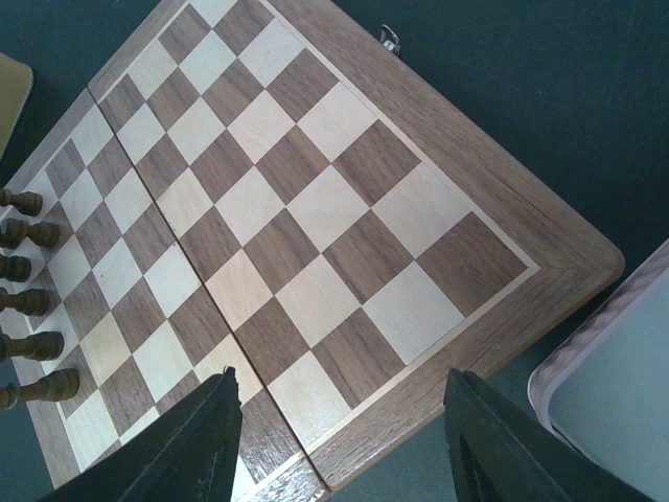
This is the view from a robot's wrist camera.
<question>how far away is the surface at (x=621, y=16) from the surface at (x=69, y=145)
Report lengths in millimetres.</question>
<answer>316 mm</answer>
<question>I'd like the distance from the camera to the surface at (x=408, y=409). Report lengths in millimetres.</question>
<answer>159 mm</answer>
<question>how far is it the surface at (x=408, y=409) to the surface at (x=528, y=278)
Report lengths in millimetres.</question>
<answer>68 mm</answer>
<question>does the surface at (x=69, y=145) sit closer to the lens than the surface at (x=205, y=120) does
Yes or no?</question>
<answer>no</answer>
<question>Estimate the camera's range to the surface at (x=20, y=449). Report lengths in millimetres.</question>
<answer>271 mm</answer>
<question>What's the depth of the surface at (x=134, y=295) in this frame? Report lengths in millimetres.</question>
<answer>224 mm</answer>
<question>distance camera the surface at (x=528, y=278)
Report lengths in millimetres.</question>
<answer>152 mm</answer>
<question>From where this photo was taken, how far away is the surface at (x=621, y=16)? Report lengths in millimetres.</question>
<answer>178 mm</answer>
